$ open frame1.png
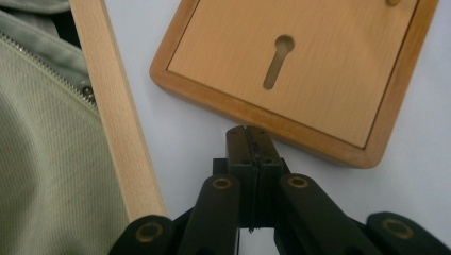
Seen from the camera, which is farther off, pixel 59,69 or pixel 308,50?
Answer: pixel 59,69
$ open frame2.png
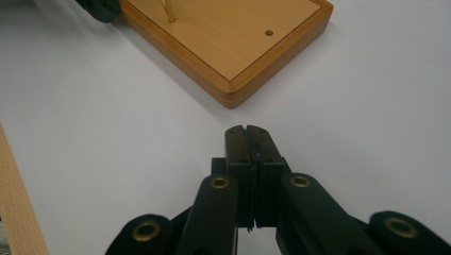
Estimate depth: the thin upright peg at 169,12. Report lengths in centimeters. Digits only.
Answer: 18.8
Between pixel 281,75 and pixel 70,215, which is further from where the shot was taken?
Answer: pixel 281,75
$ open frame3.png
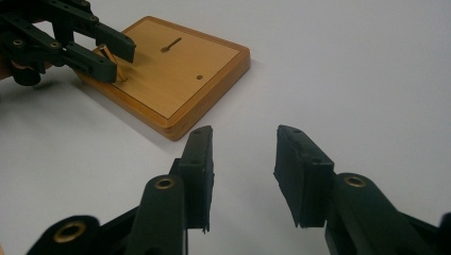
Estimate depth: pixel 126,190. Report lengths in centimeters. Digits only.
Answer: 18.2
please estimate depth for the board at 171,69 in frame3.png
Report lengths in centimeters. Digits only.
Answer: 22.9
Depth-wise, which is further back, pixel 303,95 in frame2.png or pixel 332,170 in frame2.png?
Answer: pixel 303,95 in frame2.png
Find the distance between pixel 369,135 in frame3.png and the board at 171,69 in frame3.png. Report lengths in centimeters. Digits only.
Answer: 18.6
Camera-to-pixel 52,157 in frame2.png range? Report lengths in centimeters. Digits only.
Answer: 15.9
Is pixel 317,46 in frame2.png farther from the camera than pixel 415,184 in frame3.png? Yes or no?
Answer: yes
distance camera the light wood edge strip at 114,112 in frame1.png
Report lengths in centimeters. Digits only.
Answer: 15.2
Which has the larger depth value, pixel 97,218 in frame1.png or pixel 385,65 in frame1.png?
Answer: pixel 97,218 in frame1.png
